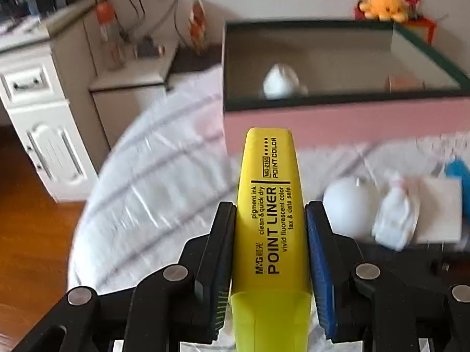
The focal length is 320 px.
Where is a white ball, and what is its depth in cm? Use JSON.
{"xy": [349, 207], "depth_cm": 20.0}
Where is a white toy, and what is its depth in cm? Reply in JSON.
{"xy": [398, 220], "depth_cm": 19.2}
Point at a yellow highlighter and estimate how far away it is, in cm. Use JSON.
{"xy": [272, 244], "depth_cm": 9.8}
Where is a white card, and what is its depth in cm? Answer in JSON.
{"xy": [440, 207], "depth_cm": 20.4}
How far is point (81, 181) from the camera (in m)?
1.074
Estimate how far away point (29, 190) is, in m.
1.158
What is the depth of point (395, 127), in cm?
30.4
